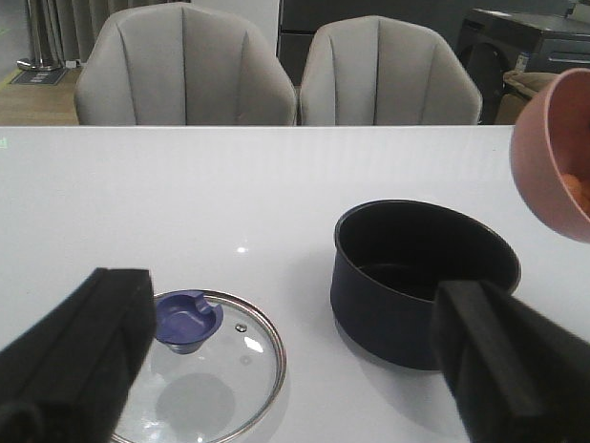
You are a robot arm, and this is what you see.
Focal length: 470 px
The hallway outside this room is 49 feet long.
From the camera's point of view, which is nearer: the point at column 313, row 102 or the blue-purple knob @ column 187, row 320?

The blue-purple knob @ column 187, row 320.

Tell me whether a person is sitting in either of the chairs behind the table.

No, both are empty.

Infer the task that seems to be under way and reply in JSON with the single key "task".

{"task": "possibly tipping the contents of a pink container into a black pot"}

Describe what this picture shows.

A wrist or gripper camera looks across a white table holding a black pot and a round lid with a blue-purple knob, with a pink container at the right edge and two padded chairs behind.

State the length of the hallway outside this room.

The hallway outside this room is 49 feet long.

